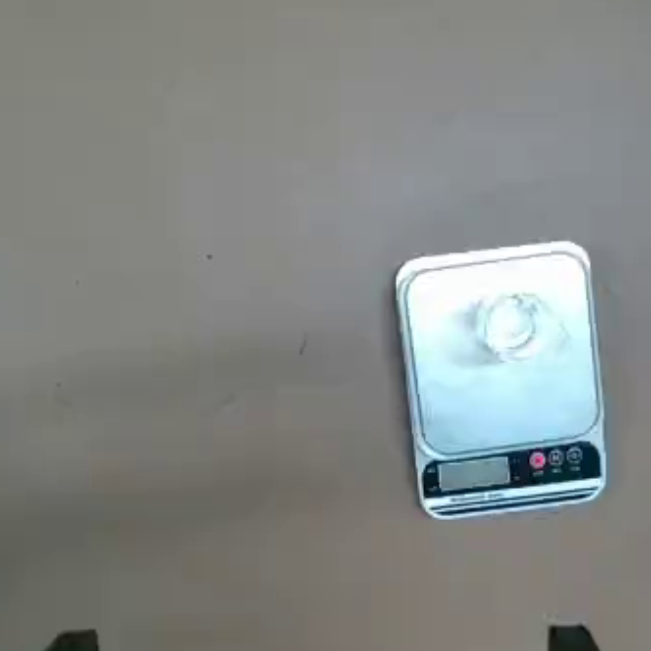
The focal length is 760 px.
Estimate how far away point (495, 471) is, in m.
0.589
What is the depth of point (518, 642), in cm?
62.6
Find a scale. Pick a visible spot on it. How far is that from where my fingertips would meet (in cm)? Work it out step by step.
Where the fingertips would meet: at (331, 632), depth ≈ 15.6 cm
Scale: at (499, 328), depth ≈ 55.9 cm
Forward = object depth - fingertip depth = 55.9 - 15.6 = 40.3 cm
Right of the fingertips ≈ 10.1 cm
Down from the fingertips ≈ -8.2 cm
Straight-line distance = sqrt(forward^2 + right^2 + down^2) = sqrt(40.3^2 + 10.1^2 + (-8.2)^2) = 42.3 cm
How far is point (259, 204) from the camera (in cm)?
57.8
